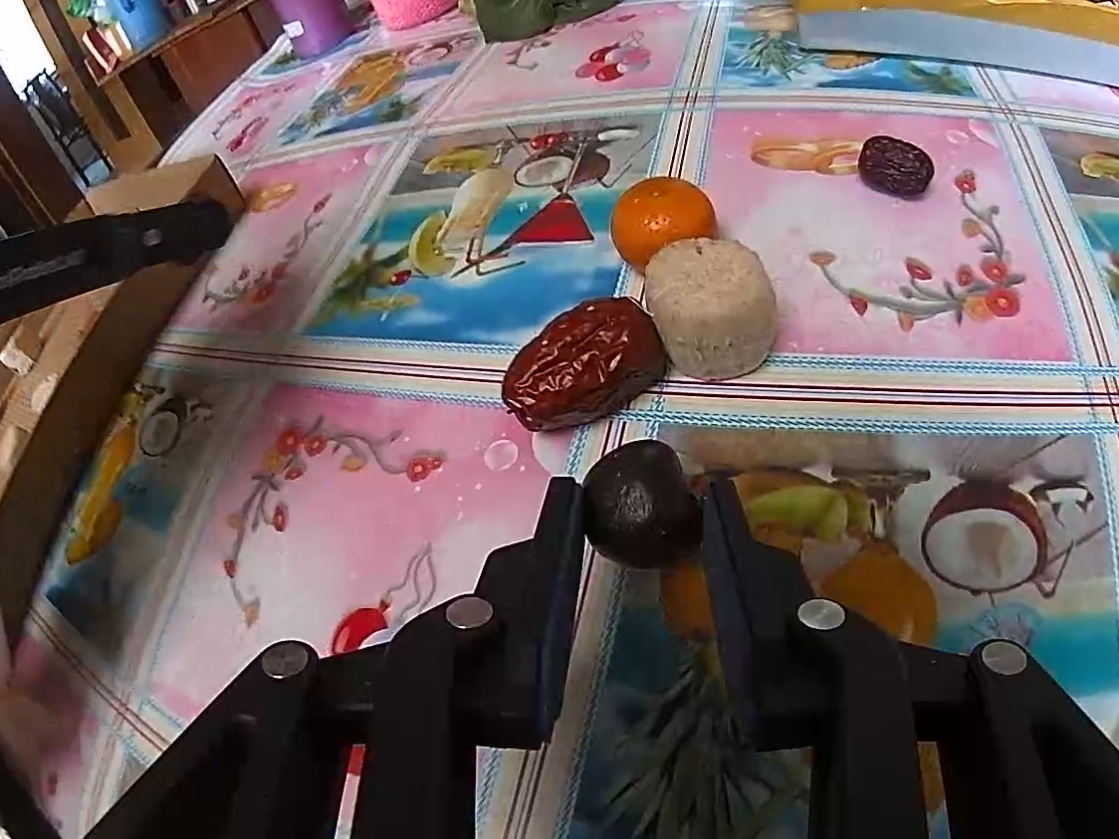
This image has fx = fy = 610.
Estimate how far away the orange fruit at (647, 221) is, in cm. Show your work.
Physical size ≈ 3.2 cm
Edge pixels: (612, 238), (706, 195)
Apparent size = √((706 − 612)² + (238 − 195)²) = 103 px
Distance from the camera = focal length × physical size ÷ apparent size = 610 × 3.2 ÷ 103 = 19.0 cm
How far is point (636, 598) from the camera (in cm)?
13.3
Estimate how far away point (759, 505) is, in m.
0.14
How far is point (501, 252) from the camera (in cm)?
21.9
